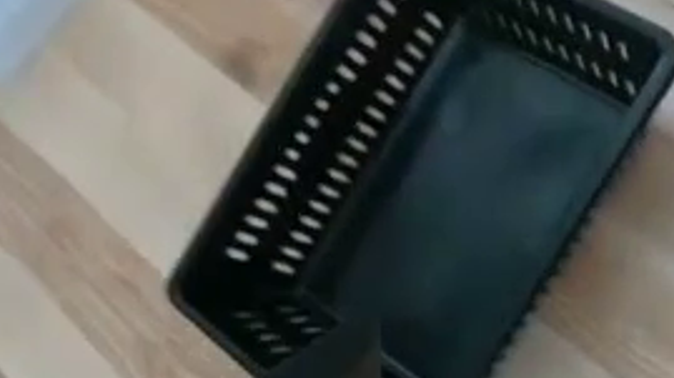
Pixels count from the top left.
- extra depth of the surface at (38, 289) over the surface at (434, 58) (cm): 9.4
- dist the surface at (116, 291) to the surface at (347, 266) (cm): 12.0
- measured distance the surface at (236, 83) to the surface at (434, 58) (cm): 10.0
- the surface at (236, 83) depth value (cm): 37.6
